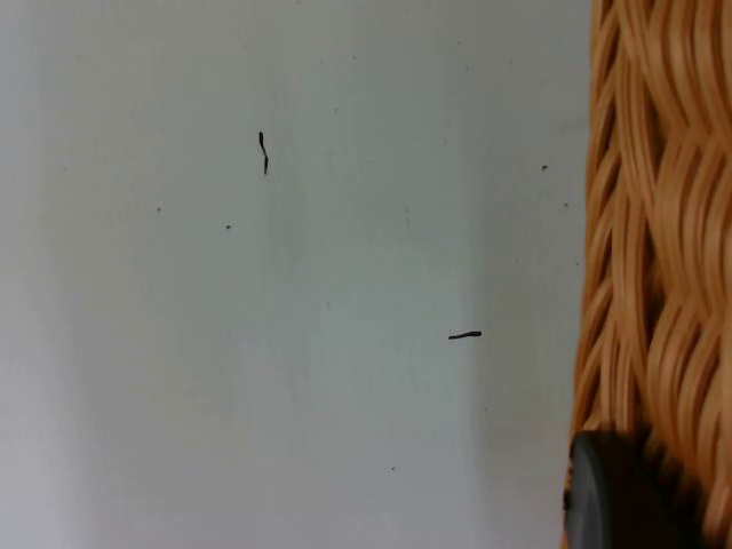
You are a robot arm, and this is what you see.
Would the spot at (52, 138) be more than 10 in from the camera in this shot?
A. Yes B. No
B
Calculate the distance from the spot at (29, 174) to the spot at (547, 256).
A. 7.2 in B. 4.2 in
A
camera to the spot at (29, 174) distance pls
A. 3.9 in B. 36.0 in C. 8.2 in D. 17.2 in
C
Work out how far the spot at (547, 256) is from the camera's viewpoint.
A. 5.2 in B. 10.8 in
B
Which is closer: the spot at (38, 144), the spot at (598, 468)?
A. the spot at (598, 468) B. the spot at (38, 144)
A
